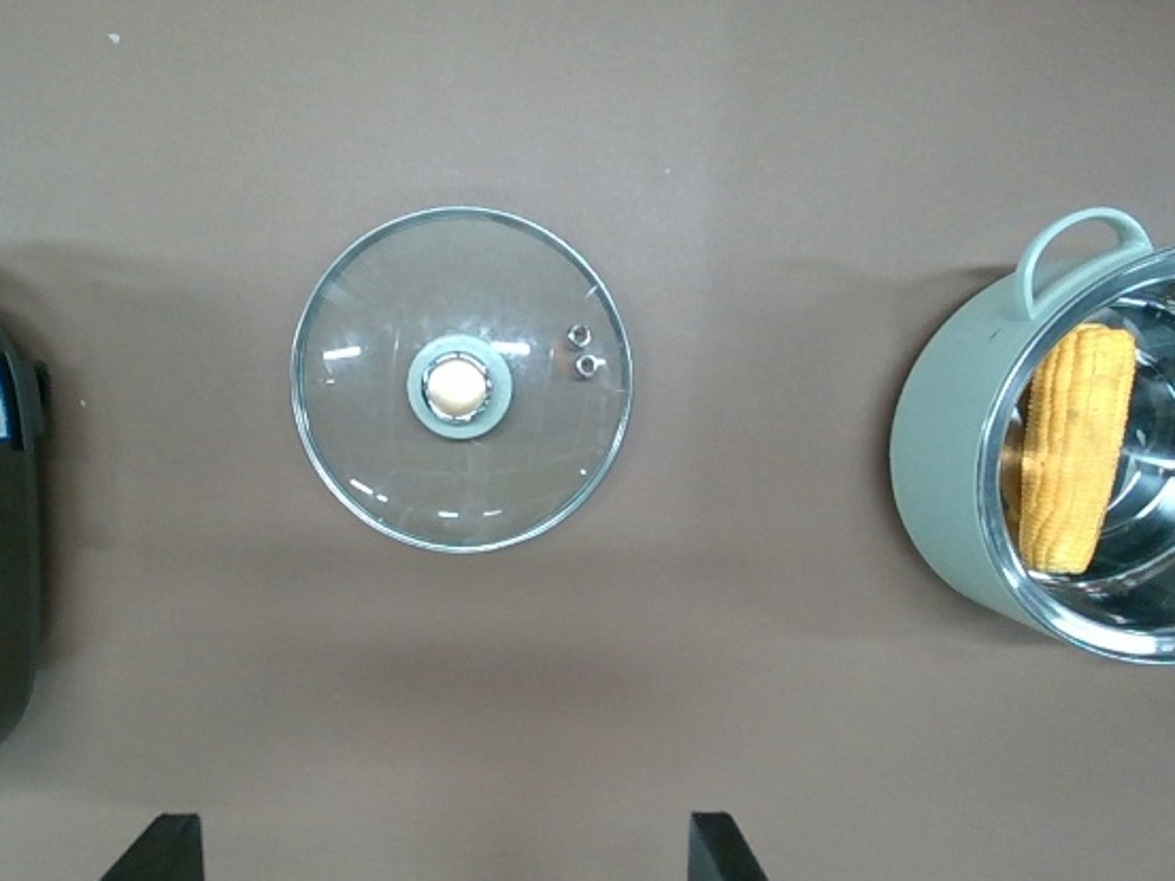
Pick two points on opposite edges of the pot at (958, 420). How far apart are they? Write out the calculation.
Physical size ≈ 21.7 cm
Opposite edges: (1032, 243), (1032, 624)
Size in pixels = 624 - 243 = 381 px
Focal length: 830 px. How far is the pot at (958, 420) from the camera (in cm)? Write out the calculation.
Depth = focal length × physical size / size in pixels = 830 × 21.7 / 381 = 47.3 cm
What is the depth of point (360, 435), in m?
0.591
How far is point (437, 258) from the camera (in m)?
0.569
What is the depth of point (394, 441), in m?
0.592
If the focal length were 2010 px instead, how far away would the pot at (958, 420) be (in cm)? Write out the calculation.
Depth = focal length × physical size / size in pixels = 2010 × 21.7 / 381 = 114.5 cm
